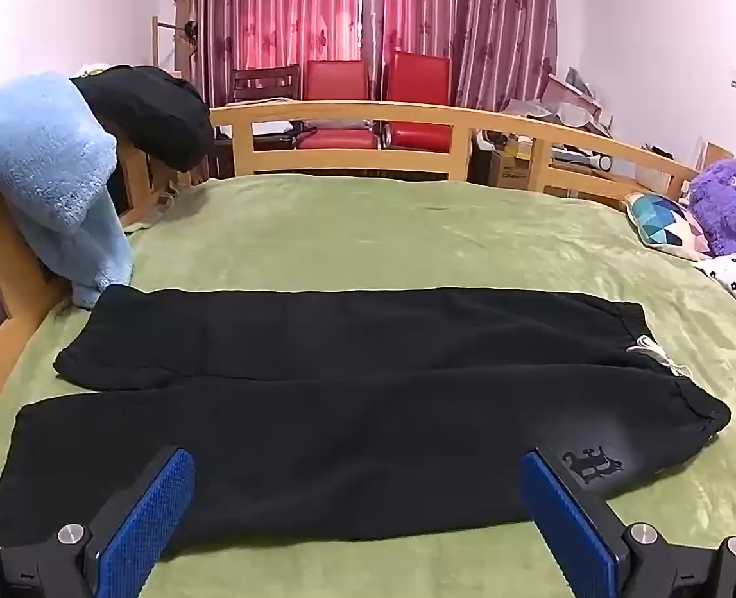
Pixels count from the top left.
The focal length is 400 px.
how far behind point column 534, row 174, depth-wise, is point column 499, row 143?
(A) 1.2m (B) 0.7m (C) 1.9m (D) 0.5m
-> (B)
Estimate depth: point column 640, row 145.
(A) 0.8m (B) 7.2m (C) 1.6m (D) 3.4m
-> (C)
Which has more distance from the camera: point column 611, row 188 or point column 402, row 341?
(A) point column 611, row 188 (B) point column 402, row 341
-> (A)
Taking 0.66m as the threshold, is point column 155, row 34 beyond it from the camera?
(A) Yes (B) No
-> (A)
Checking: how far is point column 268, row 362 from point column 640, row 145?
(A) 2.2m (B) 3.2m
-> (A)
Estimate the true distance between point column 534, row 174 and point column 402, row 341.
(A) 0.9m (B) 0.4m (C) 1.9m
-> (A)
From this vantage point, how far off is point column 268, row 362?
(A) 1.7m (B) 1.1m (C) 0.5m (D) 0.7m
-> (C)
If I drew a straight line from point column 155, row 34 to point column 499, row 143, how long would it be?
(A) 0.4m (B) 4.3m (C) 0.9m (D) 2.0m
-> (D)
